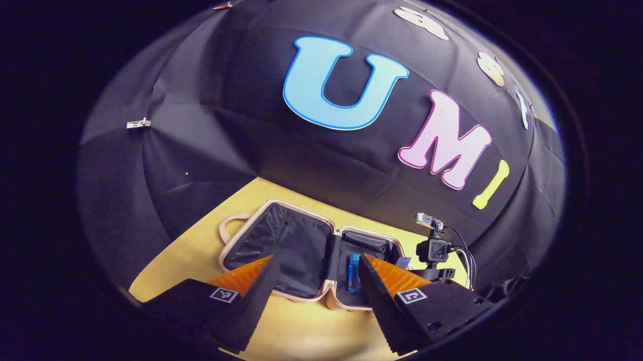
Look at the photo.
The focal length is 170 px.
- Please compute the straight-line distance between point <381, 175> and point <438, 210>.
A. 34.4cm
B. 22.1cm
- A
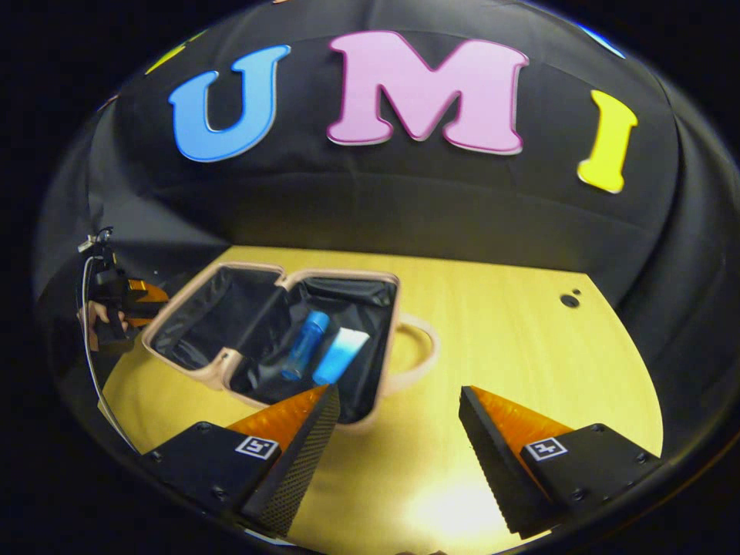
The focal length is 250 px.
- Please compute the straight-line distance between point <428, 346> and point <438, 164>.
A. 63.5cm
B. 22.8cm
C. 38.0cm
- C
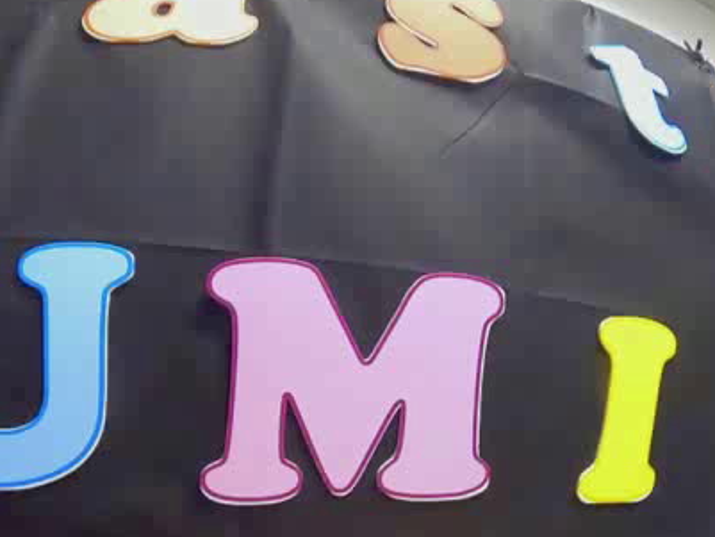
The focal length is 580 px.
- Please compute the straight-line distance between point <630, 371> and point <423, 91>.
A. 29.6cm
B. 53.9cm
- B
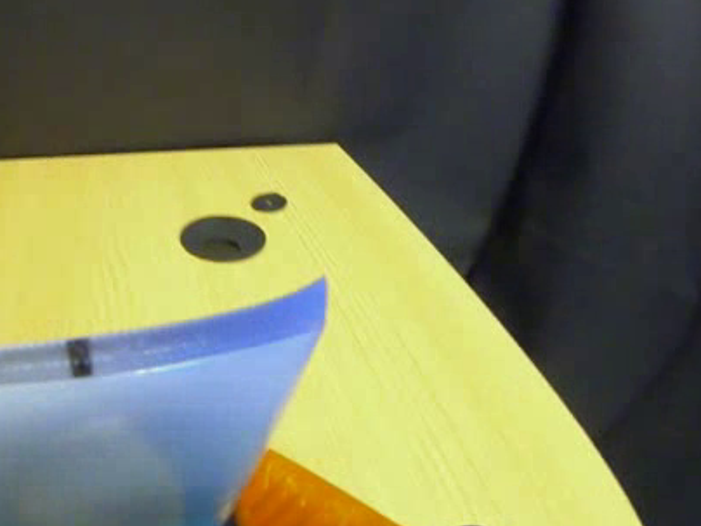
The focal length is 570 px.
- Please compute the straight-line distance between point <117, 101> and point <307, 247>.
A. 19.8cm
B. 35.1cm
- A
